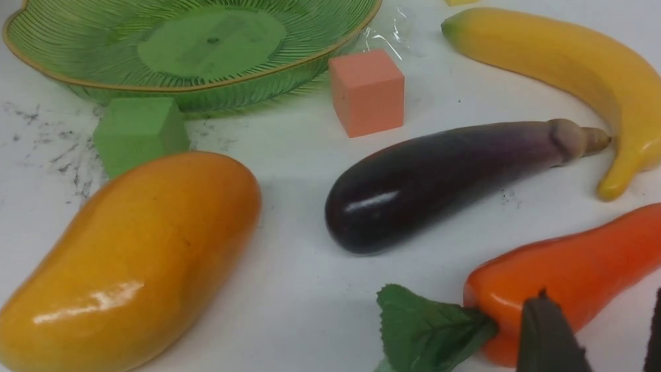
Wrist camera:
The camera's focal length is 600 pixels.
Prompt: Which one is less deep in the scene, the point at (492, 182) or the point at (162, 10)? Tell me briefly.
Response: The point at (492, 182).

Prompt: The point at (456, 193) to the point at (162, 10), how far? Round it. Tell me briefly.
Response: approx 32 cm

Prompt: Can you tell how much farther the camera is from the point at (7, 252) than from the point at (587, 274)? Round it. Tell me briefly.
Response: by 8 cm

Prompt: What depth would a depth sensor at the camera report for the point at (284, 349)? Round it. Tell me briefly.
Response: Roughly 25 cm from the viewpoint.

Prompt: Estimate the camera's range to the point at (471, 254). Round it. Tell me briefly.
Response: It's about 28 cm away.

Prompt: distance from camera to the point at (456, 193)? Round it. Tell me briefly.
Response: It's roughly 28 cm from the lens.

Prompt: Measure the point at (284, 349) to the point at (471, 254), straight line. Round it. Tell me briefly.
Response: Around 10 cm, point to point.

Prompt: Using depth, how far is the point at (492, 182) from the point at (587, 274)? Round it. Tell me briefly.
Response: roughly 7 cm

